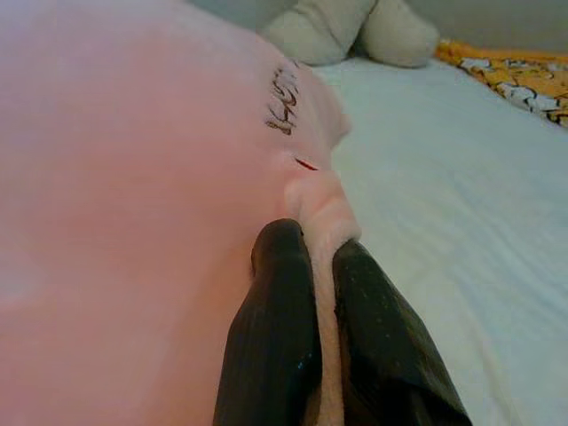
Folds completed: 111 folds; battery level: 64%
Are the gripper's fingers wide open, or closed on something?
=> The gripper is closed on something.
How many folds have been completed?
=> 111 folds
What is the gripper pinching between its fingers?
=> A fold of soft pink fabric
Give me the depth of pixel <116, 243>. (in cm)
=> Approx. 10.2 centimetres
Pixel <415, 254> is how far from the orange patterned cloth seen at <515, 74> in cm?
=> Approx. 88.4 centimetres
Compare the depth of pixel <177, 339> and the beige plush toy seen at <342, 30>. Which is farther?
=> The beige plush toy seen at <342, 30>
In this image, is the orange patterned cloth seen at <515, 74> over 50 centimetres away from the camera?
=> Yep
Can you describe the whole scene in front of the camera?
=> Two black gripper fingers pinch the edge of a large, soft pink item with dark stitched lettering on it. It rests on a white sheet-like surface. Behind it are a beige stuffed item and an orange patterned cloth.
